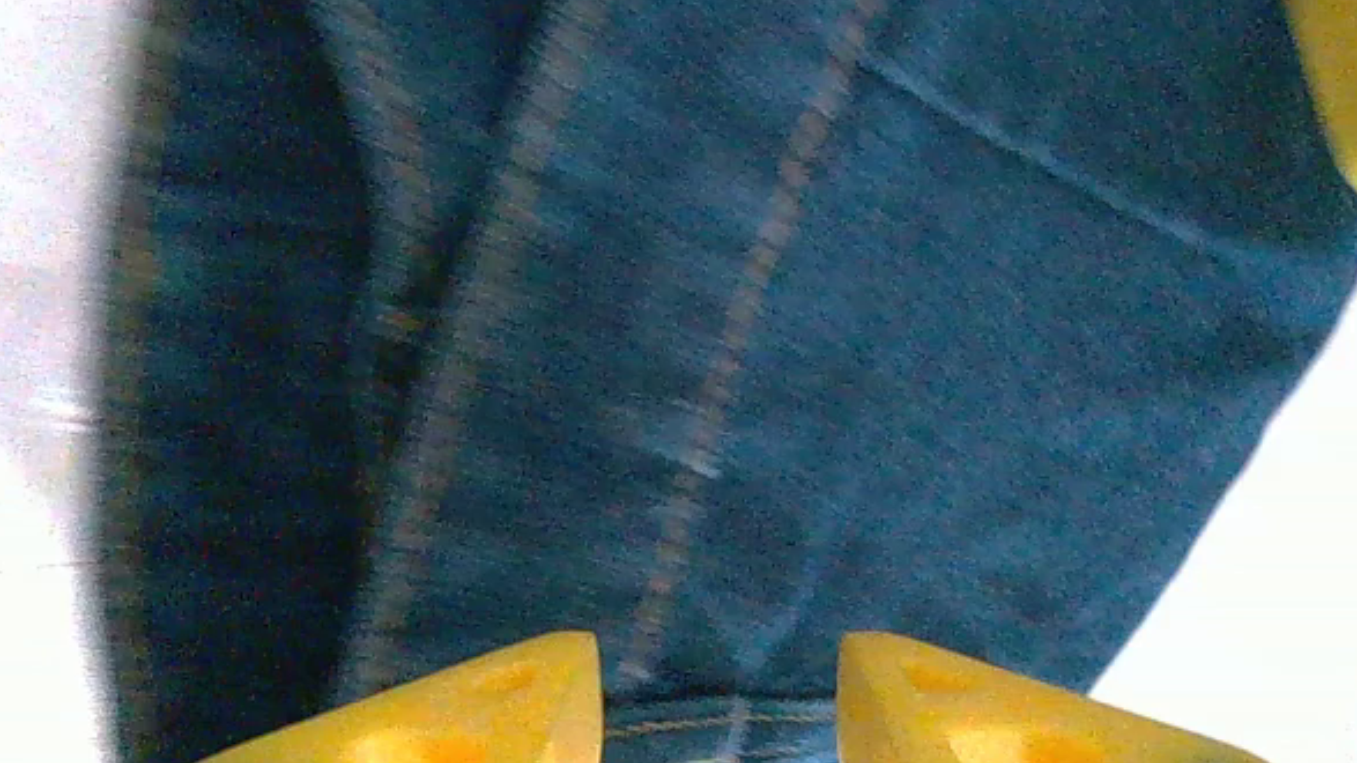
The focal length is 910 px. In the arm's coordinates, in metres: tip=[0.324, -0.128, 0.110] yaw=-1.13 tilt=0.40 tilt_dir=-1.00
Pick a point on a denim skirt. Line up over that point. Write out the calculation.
Denim skirt: at (865, 239)
Going straight down, the gripper lands at: (584, 448)
Error right in the image ≈ 0.050 m
Error up in the image ≈ 0.025 m
Image right, in the arm's axes = (cos(yaw), sin(yaw)) = (cos(-1.13), sin(-1.13)) = (0.427, -0.904)
Image up, in the arm's axes = (-sin(yaw), cos(yaw)) = (0.904, 0.427)
Move = error right × image right + error up × image up = 0.050 × (0.427, -0.904) + 0.025 × (0.904, 0.427) = (0.044, -0.035) m
Target = tip + move = (0.324, -0.128) + (0.044, -0.035) = (0.368, -0.163) m
Distance to move = √(0.044² + (-0.035)²) = 0.056 m
Already lined up (within 0.02 m)? 0.056 ≥ 0.02, so no
